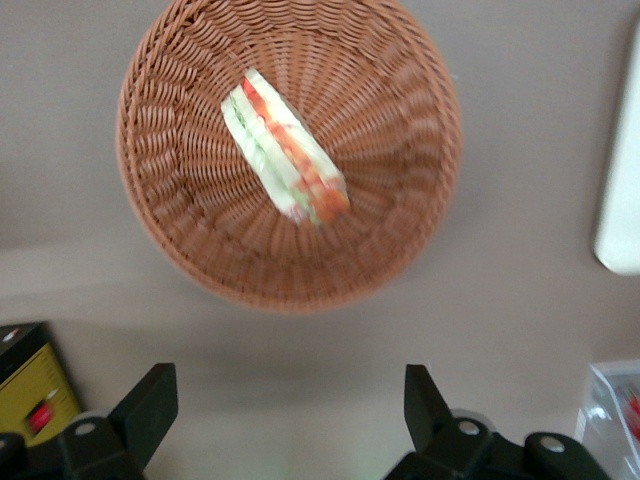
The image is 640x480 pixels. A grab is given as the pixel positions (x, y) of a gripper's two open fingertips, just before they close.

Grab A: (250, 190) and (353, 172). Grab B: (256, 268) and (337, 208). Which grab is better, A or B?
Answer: A

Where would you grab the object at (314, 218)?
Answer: [[253, 208], [330, 118]]

